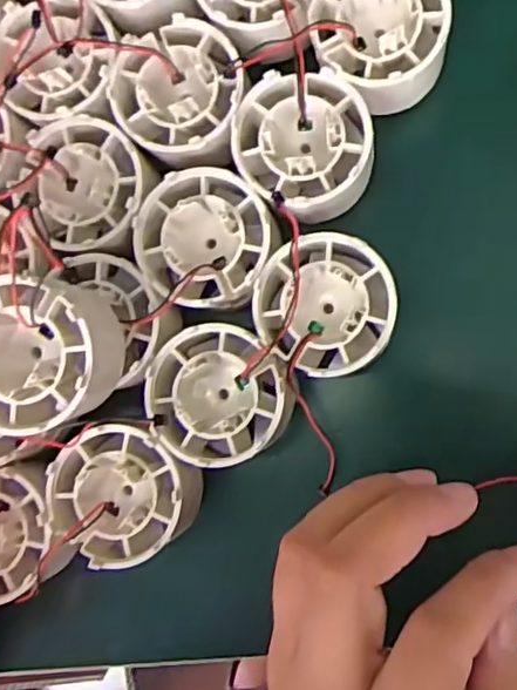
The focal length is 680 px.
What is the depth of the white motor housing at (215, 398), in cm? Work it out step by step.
Edge pixels: (143, 398), (294, 398)
Physical size: about 6.0 cm
Size in pixels = 294 - 143 = 151 px
Distance from the camera = focal length * physical size / size in pixels = 680 * 6.0 / 151 = 27.0 cm
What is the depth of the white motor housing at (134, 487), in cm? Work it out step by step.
Edge pixels: (45, 496), (202, 496)
Physical size: about 6.1 cm
Size in pixels = 202 - 45 = 157 px
Distance from the camera = focal length * physical size / size in pixels = 680 * 6.1 / 157 = 26.4 cm
